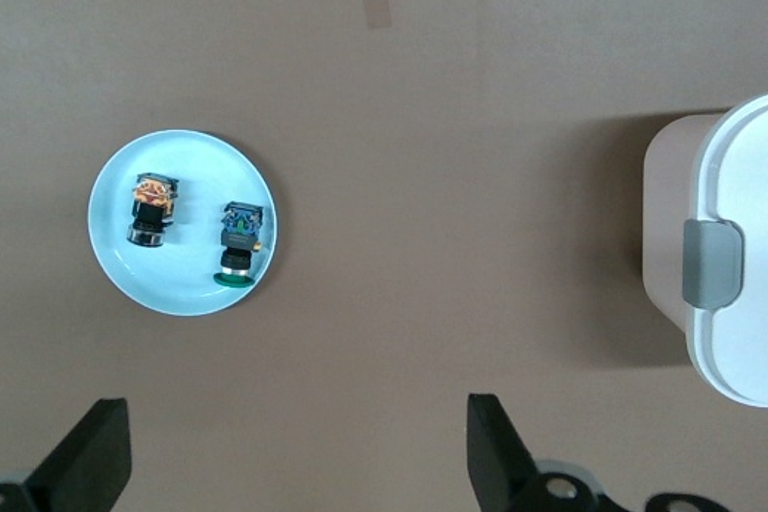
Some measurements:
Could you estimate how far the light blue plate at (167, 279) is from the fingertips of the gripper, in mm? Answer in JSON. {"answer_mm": 440}
